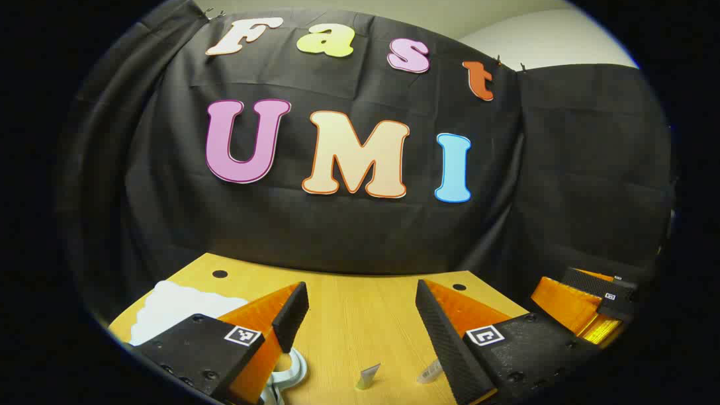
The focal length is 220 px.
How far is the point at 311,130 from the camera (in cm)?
57.1

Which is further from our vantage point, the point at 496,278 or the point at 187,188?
the point at 496,278

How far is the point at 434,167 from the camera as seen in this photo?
65.7 centimetres

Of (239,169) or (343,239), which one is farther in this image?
(343,239)

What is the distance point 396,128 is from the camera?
24.06 inches

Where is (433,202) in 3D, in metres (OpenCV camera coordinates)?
(0.243, 0.000, 0.669)

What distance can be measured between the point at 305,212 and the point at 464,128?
62.8cm

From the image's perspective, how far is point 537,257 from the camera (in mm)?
574

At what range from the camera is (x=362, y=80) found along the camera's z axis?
570 millimetres

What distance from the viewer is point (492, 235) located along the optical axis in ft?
2.25

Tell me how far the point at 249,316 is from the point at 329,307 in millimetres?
465

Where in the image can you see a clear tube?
(430,371)

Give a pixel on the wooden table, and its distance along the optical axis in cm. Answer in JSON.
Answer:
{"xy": [351, 323], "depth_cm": 42.9}

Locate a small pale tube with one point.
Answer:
[368, 376]

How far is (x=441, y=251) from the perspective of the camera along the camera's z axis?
0.71 meters

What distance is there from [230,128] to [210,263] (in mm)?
496

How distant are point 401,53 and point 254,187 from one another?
0.72m

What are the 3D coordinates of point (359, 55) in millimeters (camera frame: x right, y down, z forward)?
(-4, -558, 549)

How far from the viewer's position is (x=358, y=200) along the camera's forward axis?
635 millimetres

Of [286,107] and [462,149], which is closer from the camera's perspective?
[286,107]
